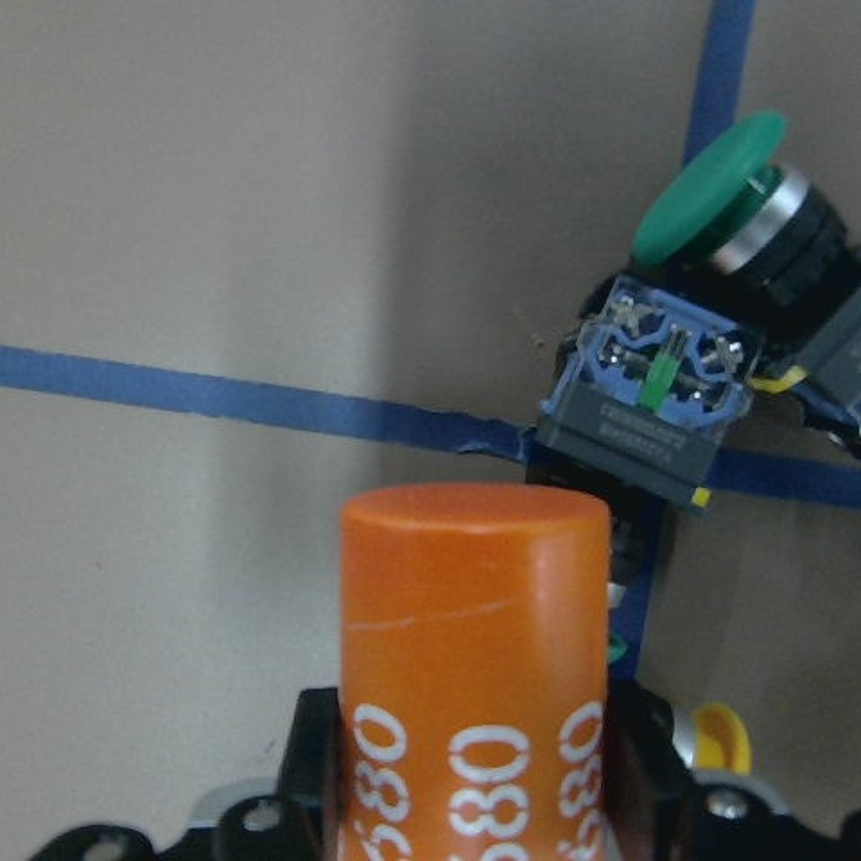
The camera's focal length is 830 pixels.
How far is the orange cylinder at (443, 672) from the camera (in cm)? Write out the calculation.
Real size ≈ 4.4 cm
Endpoints: (340, 672), (604, 673)
Size in pixels = √((604 − 340)² + (673 − 672)²) = 264 px
Depth = focal length × real size ÷ size in pixels = 830 × 4.4 ÷ 264 = 13.8 cm
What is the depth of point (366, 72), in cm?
19.2
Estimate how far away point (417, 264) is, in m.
0.196
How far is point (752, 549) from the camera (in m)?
0.200
